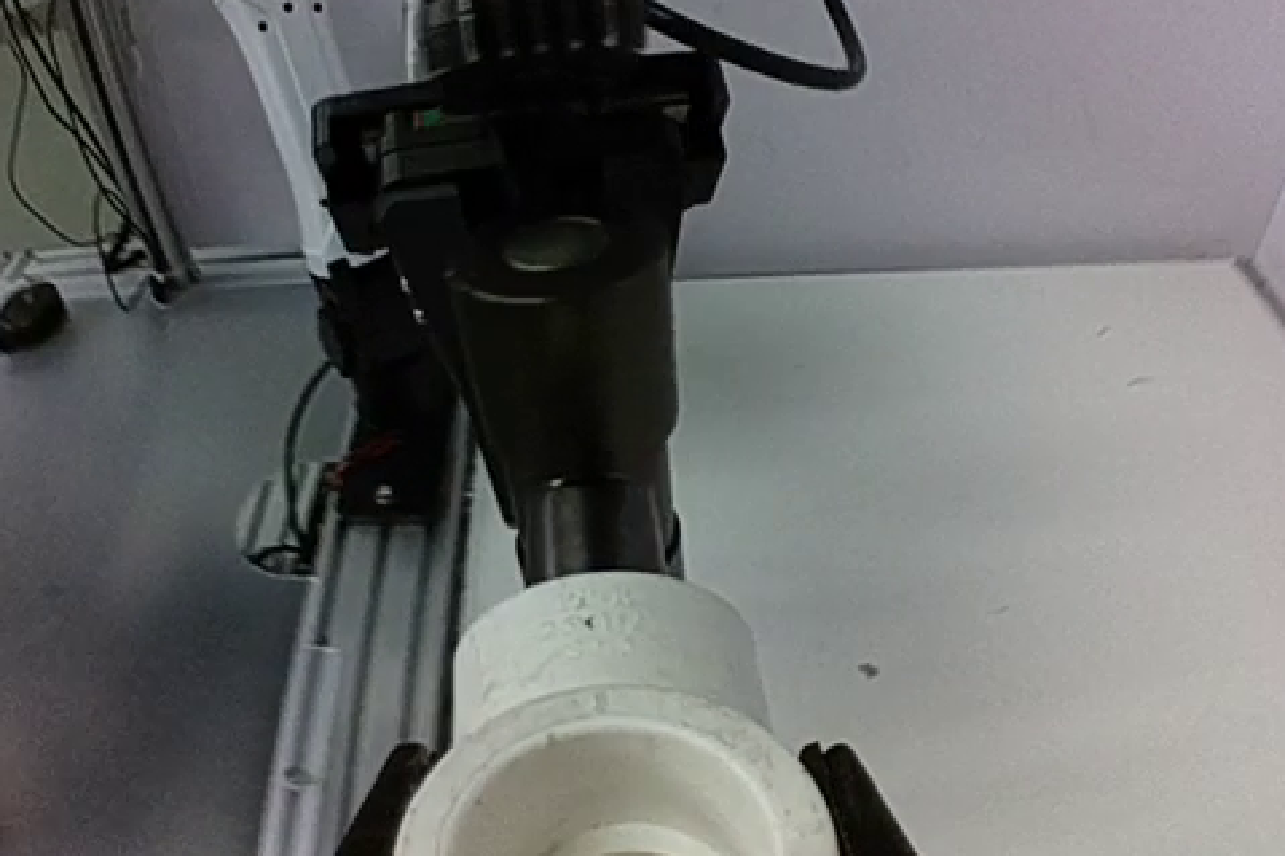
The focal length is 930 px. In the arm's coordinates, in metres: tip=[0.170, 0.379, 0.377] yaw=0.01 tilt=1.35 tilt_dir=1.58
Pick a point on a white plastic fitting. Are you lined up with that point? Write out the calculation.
White plastic fitting: pixel (612, 814)
Where the gripper would land if it went straight down: (687, 784)
Error right in the picture ~ -0.007 m
Error up in the picture ~ -0.009 m
Picture right, in the arm's axes = (cos(yaw), sin(yaw)) = (cos(0.01), sin(0.01)) = (1.000, 0.010)
Picture up, in the arm's axes = (-sin(yaw), cos(yaw)) = (-0.010, 1.000)
Move = error right * picture right + error up * picture up = -0.007 * (1.000, 0.010) + (-0.009) * (-0.010, 1.000) = (-0.007, -0.009) m
New position = tip + move = (0.170, 0.379) + (-0.007, -0.009) = (0.163, 0.370) m
Length of the move = sqrt((-0.007)**2 + (-0.009)**2) = 0.011 m
Lined up (within 0.02 m)? 0.011 < 0.02, so yes
